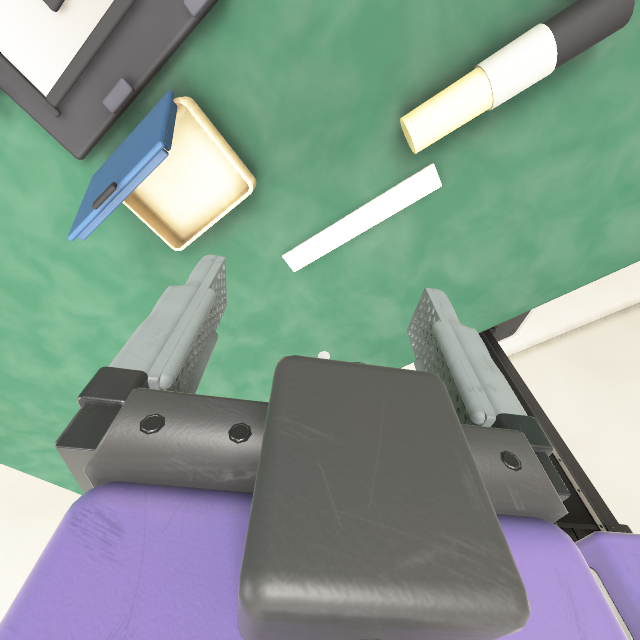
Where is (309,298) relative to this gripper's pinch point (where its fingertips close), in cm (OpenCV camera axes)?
(-1.3, -1.2, 19.6)

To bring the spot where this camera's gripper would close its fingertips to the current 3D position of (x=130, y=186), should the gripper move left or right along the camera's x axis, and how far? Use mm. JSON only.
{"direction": "left", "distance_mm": 116}

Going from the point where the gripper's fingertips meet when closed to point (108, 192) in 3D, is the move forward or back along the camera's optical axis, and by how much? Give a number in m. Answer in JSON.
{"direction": "forward", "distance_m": 0.025}

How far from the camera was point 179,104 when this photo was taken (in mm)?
235

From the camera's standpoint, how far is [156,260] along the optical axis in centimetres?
32.5

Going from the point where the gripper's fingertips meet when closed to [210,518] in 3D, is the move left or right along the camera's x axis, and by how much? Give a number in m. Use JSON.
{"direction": "left", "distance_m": 0.020}

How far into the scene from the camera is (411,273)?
334mm

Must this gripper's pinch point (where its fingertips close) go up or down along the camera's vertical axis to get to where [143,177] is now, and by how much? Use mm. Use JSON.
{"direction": "up", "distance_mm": 73}

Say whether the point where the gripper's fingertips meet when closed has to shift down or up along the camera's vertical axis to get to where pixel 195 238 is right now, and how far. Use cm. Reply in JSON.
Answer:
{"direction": "up", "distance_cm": 6.2}

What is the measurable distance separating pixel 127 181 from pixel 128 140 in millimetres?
65

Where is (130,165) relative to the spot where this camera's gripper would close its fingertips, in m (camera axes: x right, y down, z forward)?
(-0.114, -0.080, 0.030)

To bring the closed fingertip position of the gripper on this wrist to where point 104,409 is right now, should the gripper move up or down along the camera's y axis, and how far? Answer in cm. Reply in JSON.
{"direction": "down", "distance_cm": 3.3}

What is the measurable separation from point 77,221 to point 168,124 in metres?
0.089

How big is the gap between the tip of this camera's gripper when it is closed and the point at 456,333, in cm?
6.4

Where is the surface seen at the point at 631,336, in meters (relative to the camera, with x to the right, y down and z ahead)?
(1.180, 0.062, 1.196)

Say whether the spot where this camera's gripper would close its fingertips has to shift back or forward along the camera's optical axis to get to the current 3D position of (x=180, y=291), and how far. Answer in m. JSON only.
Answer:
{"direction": "back", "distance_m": 0.041}

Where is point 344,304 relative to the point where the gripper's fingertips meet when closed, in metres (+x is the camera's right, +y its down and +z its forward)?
(0.026, -0.006, 0.200)

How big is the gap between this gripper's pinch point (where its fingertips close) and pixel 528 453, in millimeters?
105

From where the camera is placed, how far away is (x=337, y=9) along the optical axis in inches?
8.34
